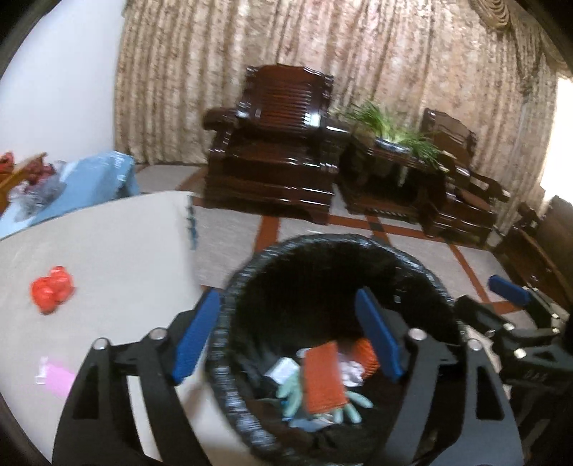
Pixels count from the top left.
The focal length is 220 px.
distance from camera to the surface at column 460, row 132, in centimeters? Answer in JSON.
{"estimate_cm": 154.0}
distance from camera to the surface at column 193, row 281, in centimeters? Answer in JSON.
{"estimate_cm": 27.7}
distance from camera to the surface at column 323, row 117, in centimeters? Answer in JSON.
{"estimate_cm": 151.2}
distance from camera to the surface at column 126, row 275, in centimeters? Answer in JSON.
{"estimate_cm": 25.0}
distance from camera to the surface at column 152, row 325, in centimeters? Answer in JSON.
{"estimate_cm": 20.3}
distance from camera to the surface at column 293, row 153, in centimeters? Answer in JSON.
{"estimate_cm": 134.7}
